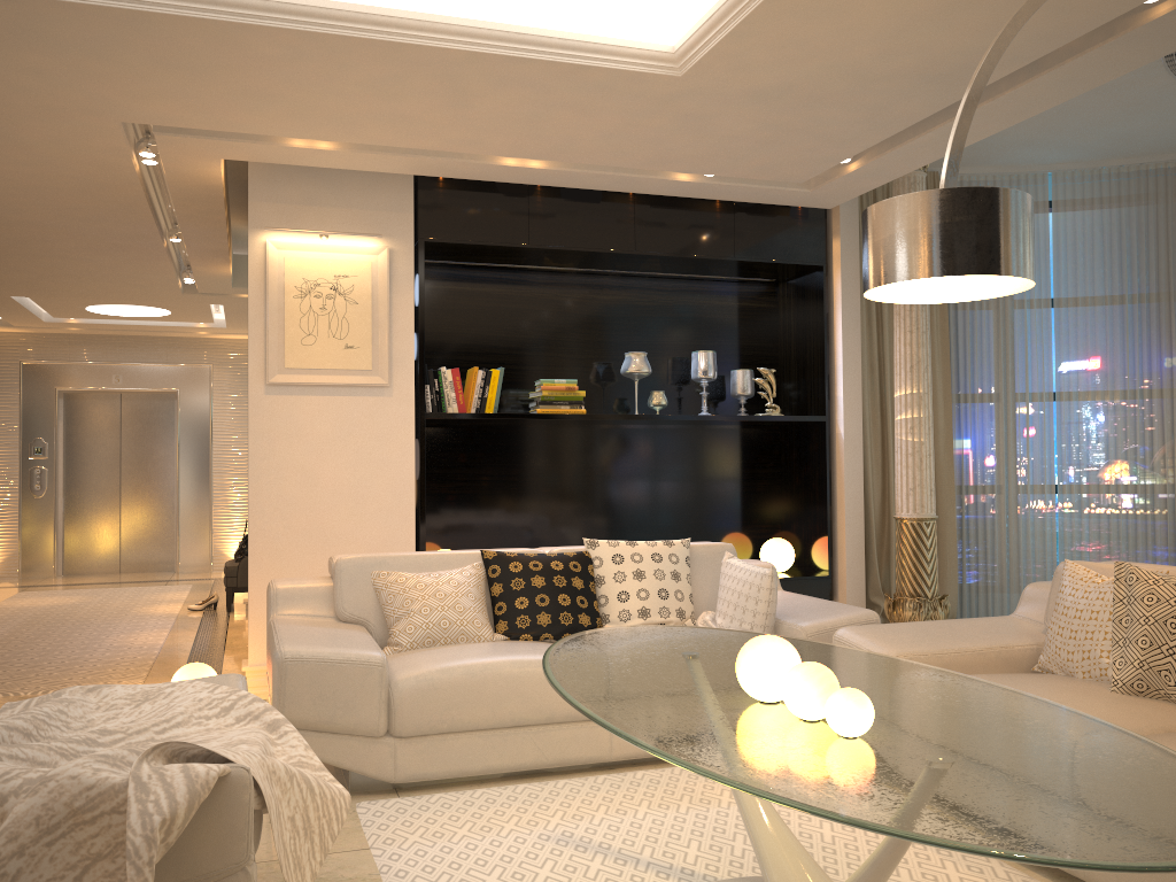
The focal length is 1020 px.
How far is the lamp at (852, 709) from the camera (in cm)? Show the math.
Endpoints: (849, 687), (849, 738)
True span ≈ 9.6 cm
Apparent span = 738 - 687 = 51 px
Depth = focal length × true span / apparent span = 1020 × 9.6 / 51 = 192.0 cm
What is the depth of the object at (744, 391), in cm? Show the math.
Endpoints: (742, 368), (744, 415)
True span ≈ 29.5 cm
Apparent span = √((744 - 742)² + (415 - 368)²) = 47 px
Depth = focal length × true span / apparent span = 1020 × 29.5 / 47 = 640.2 cm
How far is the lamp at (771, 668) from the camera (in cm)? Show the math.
Endpoints: (781, 637), (752, 697)
True span ≈ 14.7 cm
Apparent span = √((781 - 752)² + (697 - 637)²) = 67 px
Depth = focal length × true span / apparent span = 1020 × 14.7 / 67 = 223.8 cm
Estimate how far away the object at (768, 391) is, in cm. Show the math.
Endpoints: (765, 367), (769, 415)
True span ≈ 29.3 cm
Apparent span = √((769 - 765)² + (415 - 367)²) = 48 px
Depth = focal length × true span / apparent span = 1020 × 29.3 / 48 = 622.6 cm
